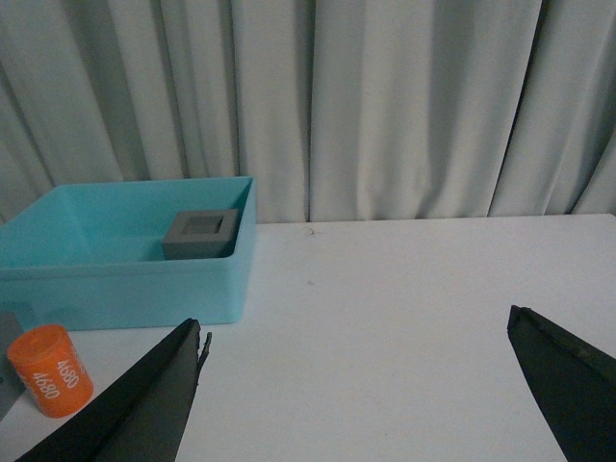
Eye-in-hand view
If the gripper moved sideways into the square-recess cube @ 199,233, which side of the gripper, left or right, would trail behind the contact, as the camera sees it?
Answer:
right
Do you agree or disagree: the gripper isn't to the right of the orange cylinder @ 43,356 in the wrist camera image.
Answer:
disagree
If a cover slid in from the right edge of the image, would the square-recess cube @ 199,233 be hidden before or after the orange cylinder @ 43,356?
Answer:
before
